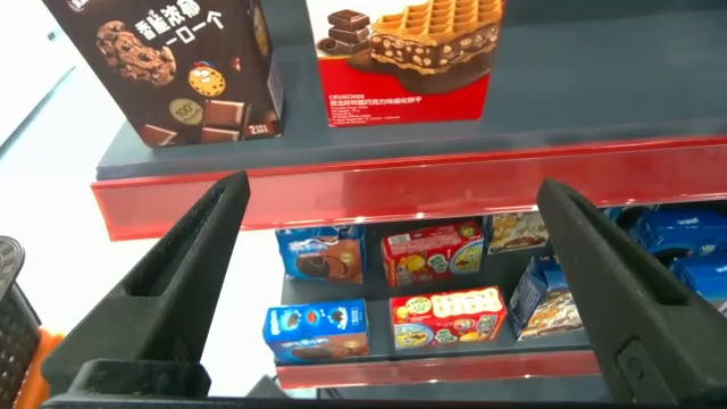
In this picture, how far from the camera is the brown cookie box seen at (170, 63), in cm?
16.8 cm or so.
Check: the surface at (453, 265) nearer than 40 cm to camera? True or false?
False.
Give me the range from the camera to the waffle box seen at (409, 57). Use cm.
Maybe 17.6 cm.
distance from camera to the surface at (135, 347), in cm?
6.6 cm.
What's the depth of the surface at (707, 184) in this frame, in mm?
The depth is 207 mm.
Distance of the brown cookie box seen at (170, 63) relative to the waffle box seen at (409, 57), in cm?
Just about 11.0 cm.
